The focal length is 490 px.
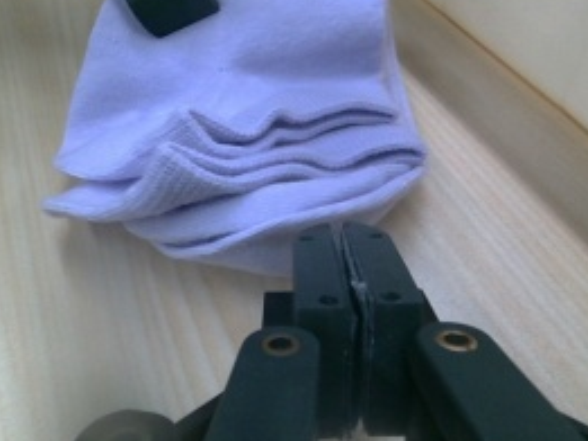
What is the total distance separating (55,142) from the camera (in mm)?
166

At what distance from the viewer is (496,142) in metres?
0.148

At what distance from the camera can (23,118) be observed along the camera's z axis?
174 mm

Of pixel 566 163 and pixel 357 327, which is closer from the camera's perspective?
pixel 357 327

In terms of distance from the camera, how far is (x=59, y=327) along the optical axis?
0.419 feet

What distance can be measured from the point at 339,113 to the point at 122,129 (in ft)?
0.177

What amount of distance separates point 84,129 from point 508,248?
113 mm

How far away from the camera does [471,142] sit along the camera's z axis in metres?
0.149

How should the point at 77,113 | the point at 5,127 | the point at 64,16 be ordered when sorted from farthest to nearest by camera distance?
the point at 64,16, the point at 5,127, the point at 77,113

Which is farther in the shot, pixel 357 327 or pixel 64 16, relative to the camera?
pixel 64 16

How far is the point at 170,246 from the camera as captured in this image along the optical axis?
0.386 feet

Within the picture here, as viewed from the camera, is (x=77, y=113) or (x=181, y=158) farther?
(x=77, y=113)

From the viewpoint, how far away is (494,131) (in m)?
0.150

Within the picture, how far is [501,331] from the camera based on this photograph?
0.116m

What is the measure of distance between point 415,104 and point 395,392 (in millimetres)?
112

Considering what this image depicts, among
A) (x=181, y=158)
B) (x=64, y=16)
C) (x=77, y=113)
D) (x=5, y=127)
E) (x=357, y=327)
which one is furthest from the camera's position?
(x=64, y=16)

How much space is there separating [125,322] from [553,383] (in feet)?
0.342

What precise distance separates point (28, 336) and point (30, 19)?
0.482ft

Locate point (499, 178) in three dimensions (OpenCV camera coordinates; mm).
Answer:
(59, -12, 140)

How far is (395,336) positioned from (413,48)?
134 mm

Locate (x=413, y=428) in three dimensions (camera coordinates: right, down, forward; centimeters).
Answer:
(1.7, 3.0, 6.9)

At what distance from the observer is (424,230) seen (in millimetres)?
133

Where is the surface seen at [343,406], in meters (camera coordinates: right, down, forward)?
(0.007, 0.027, 0.069)
